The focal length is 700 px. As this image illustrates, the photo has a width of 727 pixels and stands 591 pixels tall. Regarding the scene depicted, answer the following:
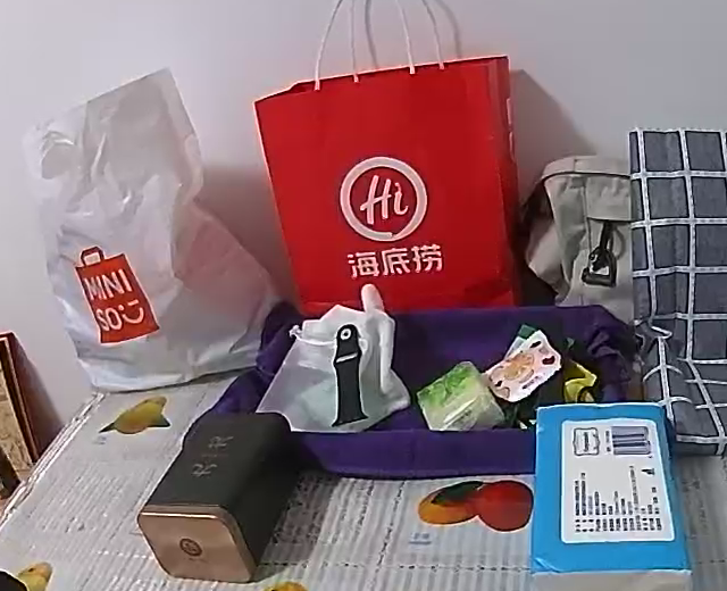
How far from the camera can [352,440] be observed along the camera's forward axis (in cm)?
53.1

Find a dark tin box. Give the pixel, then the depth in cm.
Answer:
[214, 491], 46.4 cm

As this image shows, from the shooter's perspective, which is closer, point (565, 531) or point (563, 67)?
point (565, 531)

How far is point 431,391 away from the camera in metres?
0.583

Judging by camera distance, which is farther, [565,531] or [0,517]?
[0,517]

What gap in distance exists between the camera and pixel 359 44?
73.9 cm

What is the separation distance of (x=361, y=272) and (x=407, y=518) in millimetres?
294

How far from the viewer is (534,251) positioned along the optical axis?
0.690 meters

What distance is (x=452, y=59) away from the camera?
0.723m

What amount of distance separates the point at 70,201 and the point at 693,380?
0.604 m

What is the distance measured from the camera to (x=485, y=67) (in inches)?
23.97

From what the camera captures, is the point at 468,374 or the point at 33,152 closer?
the point at 468,374

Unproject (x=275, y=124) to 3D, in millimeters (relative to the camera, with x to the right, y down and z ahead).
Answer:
(-92, -169, 677)

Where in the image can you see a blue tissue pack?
[611,514]

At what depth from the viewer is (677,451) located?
1.545ft

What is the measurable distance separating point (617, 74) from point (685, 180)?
18.8cm

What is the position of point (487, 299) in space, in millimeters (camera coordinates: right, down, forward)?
(123, 4, 692)

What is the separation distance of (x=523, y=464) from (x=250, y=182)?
49.5cm

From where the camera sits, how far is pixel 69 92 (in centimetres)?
83.7
